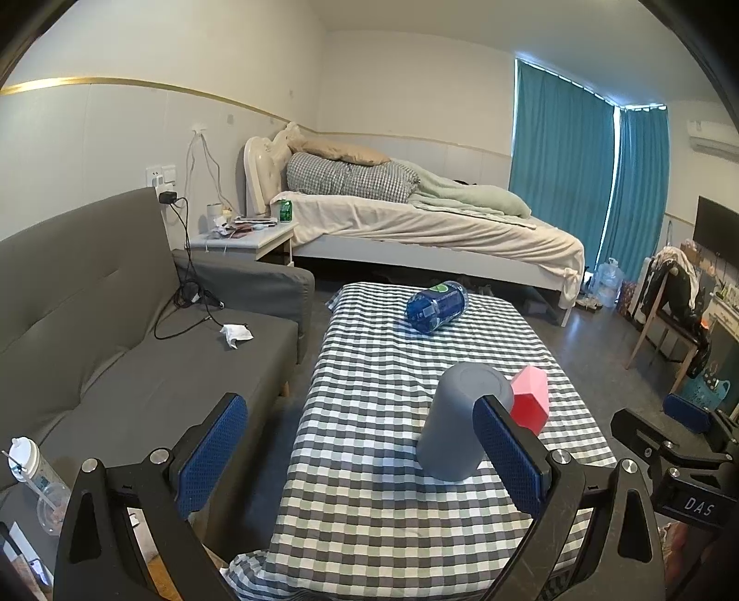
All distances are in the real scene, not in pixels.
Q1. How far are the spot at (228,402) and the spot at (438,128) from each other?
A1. The distance is about 10.2 ft.

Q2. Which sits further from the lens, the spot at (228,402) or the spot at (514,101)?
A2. Probably the spot at (514,101).

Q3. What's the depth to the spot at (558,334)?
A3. Estimated at 4.9 ft.

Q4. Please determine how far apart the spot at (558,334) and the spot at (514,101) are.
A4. 8.3 ft

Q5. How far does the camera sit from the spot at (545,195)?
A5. Its depth is about 8.1 ft.

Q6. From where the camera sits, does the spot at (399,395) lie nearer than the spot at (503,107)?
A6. yep

